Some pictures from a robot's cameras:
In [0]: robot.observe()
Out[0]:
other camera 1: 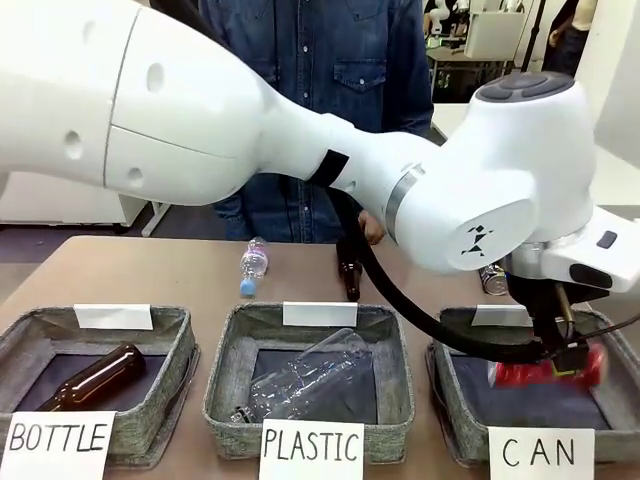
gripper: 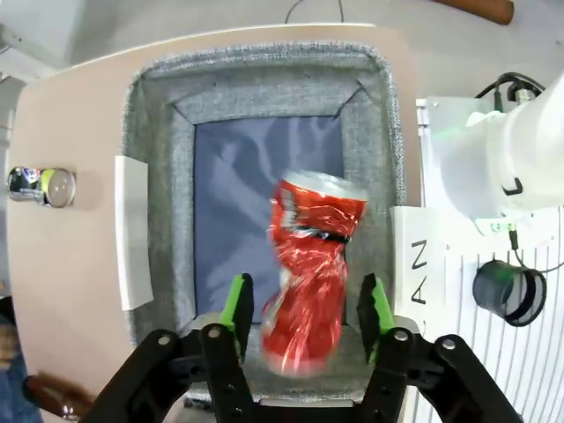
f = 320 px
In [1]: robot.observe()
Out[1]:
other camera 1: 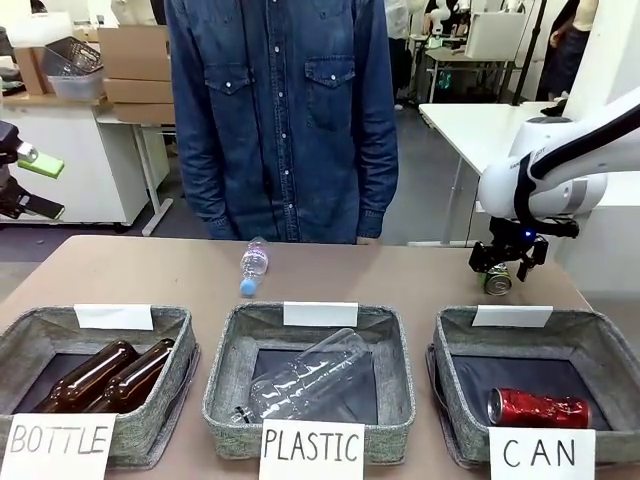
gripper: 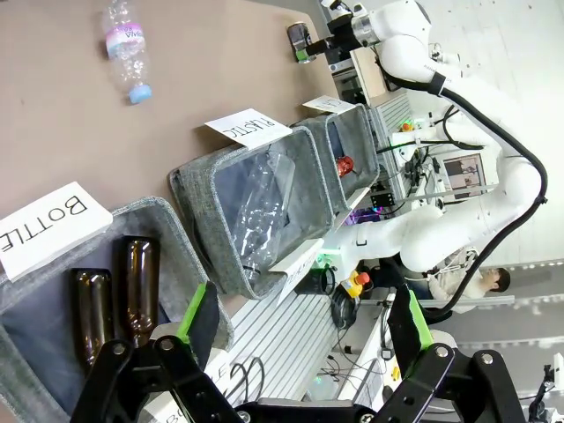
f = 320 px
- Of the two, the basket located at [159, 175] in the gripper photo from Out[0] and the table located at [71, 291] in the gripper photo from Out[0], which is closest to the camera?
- Of the two, the basket located at [159, 175] in the gripper photo from Out[0] and the table located at [71, 291] in the gripper photo from Out[0], the one nearest the camera is the basket.
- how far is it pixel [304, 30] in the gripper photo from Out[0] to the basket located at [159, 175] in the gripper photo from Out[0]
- The estimated distance from the basket located at [159, 175] in the gripper photo from Out[0] to pixel [304, 30] in the gripper photo from Out[0] is 22.9 centimeters.
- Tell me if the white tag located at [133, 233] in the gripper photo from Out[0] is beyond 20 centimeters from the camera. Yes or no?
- yes
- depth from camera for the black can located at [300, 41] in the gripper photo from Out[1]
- Measured from the camera, the black can located at [300, 41] in the gripper photo from Out[1] is 76.5 centimeters away.
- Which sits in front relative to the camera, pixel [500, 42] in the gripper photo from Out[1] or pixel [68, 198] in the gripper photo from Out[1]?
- The nearer to the camera, of pixel [500, 42] in the gripper photo from Out[1] and pixel [68, 198] in the gripper photo from Out[1], is pixel [68, 198] in the gripper photo from Out[1].
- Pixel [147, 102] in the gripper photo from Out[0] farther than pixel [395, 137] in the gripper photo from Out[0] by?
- Taking pixel [395, 137] in the gripper photo from Out[0] as the reference, pixel [147, 102] in the gripper photo from Out[0] is farther away by 4.1 centimeters.
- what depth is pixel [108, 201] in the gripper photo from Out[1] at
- The picture puts pixel [108, 201] in the gripper photo from Out[1] at a depth of 38.6 centimeters.
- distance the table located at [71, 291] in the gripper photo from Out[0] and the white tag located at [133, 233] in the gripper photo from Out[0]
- The direct distance between the table located at [71, 291] in the gripper photo from Out[0] and the white tag located at [133, 233] in the gripper photo from Out[0] works out to 21.6 centimeters.
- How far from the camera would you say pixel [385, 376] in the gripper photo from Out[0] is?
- The camera is separated from pixel [385, 376] in the gripper photo from Out[0] by 8.5 centimeters.
